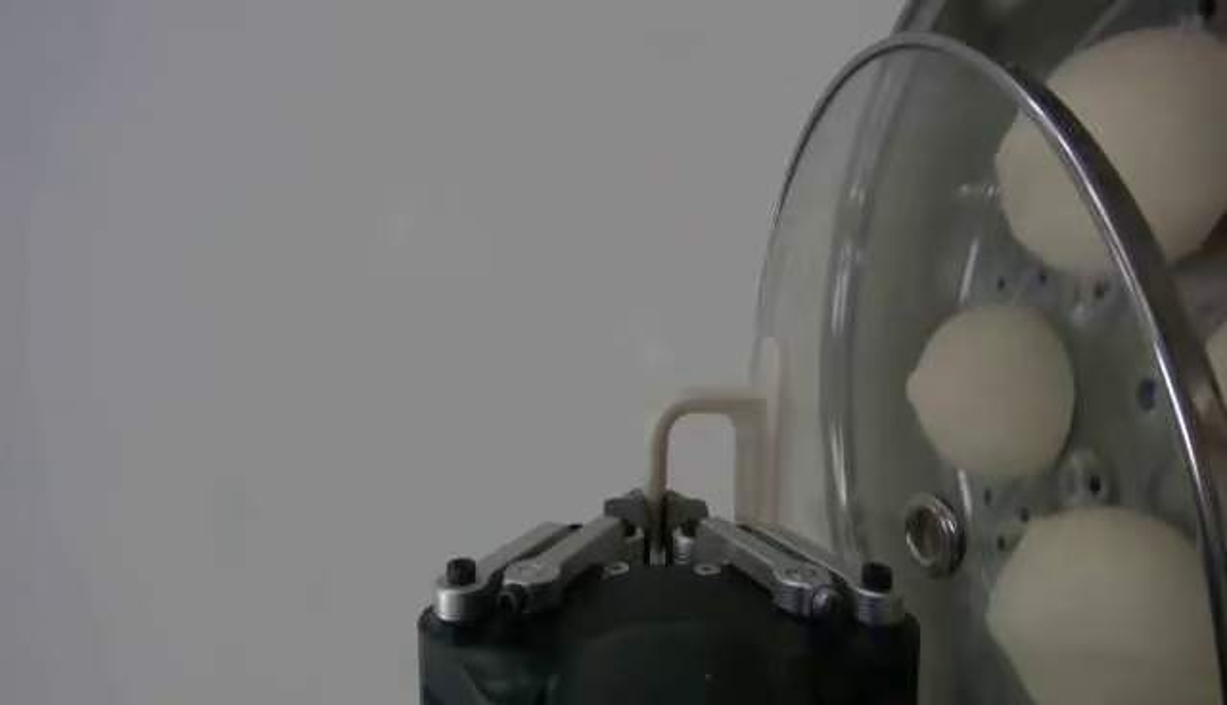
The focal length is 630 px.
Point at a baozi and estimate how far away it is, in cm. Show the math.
Pixel: (990, 387)
Edges: (991, 305), (991, 477)
Apparent size = 477 - 305 = 172 px
Physical size ≈ 7.1 cm
Distance = focal length * physical size / apparent size = 630 * 7.1 / 172 = 26.0 cm
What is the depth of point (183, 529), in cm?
58.2
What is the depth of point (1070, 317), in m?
0.24
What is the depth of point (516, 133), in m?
0.56
